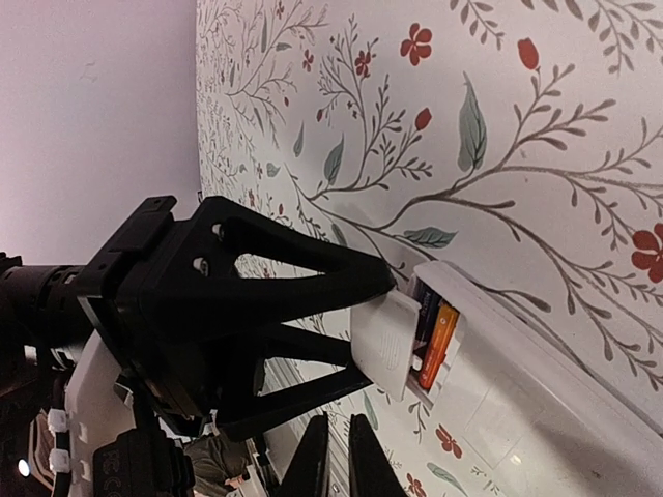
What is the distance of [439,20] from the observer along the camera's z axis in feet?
0.333

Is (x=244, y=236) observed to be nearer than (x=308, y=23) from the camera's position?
Yes

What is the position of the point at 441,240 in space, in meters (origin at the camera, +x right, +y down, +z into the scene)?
(0.040, -0.002, 0.128)

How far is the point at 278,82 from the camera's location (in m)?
0.232

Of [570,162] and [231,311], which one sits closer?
[570,162]

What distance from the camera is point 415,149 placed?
0.425ft

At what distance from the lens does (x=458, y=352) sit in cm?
10.6

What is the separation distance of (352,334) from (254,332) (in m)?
0.058

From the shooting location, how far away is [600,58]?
6.1 centimetres

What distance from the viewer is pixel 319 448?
74 mm

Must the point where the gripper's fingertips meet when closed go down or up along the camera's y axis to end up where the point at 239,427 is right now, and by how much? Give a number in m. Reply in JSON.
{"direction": "down", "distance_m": 0.025}

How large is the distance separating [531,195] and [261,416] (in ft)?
0.434

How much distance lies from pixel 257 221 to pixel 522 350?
10.4 cm

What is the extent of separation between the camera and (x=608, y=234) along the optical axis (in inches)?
2.79

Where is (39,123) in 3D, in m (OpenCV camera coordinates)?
(-0.549, -0.230, 0.476)

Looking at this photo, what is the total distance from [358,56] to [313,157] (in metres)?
0.073

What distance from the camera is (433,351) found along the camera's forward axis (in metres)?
0.119

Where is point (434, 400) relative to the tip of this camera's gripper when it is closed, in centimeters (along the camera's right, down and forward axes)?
(3.7, 0.5, 2.8)

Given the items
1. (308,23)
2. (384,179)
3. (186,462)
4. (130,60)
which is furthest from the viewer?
(130,60)

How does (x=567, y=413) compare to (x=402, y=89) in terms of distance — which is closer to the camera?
(x=567, y=413)

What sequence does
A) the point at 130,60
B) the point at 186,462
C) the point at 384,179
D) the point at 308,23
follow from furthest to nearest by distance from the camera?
1. the point at 130,60
2. the point at 308,23
3. the point at 384,179
4. the point at 186,462

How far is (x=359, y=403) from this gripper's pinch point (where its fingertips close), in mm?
137

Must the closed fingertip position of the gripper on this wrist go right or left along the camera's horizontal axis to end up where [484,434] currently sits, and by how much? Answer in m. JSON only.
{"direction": "right", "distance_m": 0.048}

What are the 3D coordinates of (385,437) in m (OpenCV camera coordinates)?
(0.033, 0.118, 0.196)

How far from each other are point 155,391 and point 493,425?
4.89 inches

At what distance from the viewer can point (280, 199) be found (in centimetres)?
27.0

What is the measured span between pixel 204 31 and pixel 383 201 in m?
0.473
